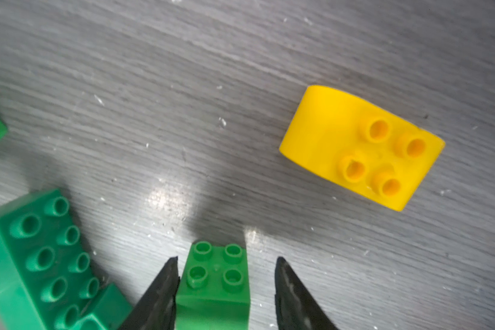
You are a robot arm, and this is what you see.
[request] How far left/right must the TCP travel to sit in line with the small green four-stud plastic brick? Measure in mm. Answer in JSON. Positive means right.
[reply] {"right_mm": -7}
